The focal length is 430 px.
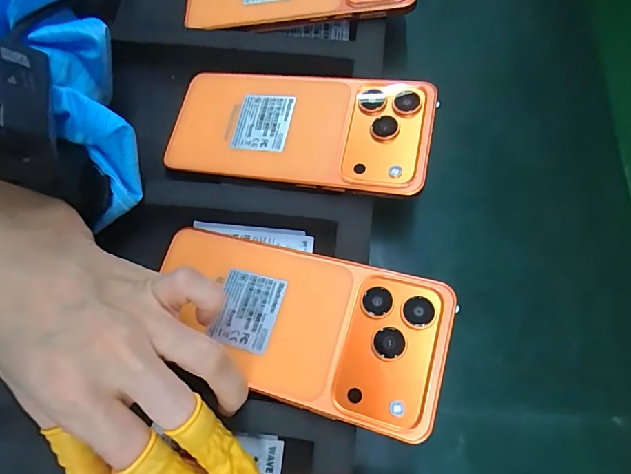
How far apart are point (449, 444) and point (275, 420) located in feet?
0.32

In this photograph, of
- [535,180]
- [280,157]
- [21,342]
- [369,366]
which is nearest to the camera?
[21,342]

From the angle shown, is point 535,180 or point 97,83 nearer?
point 97,83

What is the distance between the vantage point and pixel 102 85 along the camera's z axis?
252 millimetres

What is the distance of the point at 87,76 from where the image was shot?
24.1 cm

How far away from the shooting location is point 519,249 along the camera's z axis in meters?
0.28

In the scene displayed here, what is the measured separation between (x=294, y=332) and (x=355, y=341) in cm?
3.3

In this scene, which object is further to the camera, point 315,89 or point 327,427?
point 315,89

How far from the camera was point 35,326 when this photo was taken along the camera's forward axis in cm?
17.6

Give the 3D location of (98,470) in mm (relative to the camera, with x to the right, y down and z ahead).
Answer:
(-104, 112, 204)

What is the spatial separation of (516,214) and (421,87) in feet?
0.35

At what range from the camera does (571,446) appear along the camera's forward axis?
0.23 meters

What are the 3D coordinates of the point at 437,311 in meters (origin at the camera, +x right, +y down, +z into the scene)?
(0.059, 0.036, 0.207)

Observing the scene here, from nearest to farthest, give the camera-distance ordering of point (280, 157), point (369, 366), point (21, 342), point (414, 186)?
point (21, 342)
point (369, 366)
point (414, 186)
point (280, 157)

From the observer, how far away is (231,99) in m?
0.28

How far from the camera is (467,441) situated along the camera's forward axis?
233 millimetres

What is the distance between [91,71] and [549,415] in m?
0.32

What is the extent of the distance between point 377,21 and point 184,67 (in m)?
0.14

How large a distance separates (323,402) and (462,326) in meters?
0.10

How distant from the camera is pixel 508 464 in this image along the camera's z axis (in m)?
0.23

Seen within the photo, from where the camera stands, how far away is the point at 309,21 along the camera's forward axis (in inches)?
11.65

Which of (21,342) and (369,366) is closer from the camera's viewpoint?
(21,342)

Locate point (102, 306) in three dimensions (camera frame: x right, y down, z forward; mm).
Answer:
(-91, 30, 182)
